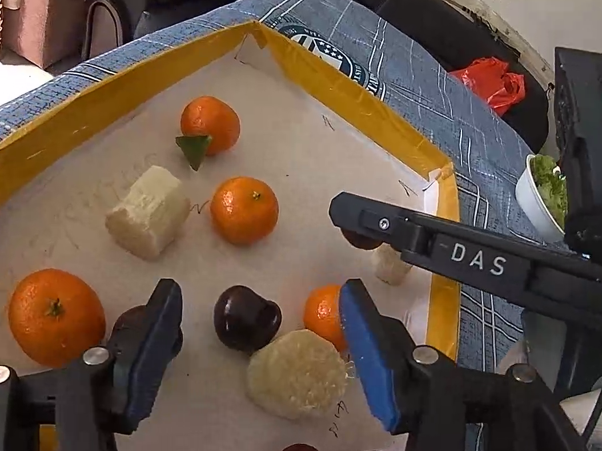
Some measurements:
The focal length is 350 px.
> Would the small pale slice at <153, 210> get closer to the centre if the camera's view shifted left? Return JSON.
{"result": "yes"}
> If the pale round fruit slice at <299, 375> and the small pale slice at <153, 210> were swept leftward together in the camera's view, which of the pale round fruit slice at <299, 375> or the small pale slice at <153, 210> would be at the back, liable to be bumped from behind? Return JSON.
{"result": "the pale round fruit slice"}
